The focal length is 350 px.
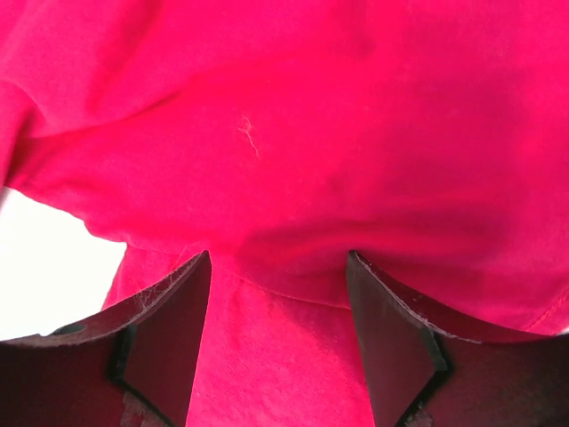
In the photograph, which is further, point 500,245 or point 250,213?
point 250,213

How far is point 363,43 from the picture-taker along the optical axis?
133mm

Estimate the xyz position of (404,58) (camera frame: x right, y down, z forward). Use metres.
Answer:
(0.046, -0.059, 0.130)

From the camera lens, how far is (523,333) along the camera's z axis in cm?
6.8

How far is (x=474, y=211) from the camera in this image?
5.05 inches

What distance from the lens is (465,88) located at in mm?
125

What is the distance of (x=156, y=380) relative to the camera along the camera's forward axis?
85 millimetres

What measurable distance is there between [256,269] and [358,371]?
6.4 cm

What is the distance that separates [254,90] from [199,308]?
0.095 m

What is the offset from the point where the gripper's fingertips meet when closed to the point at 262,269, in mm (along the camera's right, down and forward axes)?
(-7, 4, 11)

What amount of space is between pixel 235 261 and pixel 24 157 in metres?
0.154

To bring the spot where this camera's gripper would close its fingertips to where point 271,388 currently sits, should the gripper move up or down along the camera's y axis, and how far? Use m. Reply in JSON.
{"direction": "down", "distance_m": 0.063}

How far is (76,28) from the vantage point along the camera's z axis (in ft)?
0.516

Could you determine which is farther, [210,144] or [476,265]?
[210,144]

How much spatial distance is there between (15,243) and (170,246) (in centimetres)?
15.9

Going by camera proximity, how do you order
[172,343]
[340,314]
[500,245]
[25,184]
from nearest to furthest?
[172,343] → [500,245] → [340,314] → [25,184]

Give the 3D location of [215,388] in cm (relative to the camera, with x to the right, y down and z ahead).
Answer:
(-3.4, 8.9, 17.6)

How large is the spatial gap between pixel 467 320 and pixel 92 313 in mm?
235

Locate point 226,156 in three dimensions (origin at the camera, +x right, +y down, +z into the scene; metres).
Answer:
(-0.027, -0.027, 0.164)

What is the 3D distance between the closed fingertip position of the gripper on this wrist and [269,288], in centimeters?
1.9

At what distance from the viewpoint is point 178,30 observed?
15.4 centimetres

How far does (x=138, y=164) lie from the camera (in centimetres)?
18.5

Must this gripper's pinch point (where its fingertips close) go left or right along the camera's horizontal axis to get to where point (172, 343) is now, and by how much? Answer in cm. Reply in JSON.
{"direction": "left", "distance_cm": 2.9}

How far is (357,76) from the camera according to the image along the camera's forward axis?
13.7cm

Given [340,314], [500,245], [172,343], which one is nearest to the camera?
[172,343]

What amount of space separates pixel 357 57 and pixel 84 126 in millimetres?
145

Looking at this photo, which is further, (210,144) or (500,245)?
(210,144)
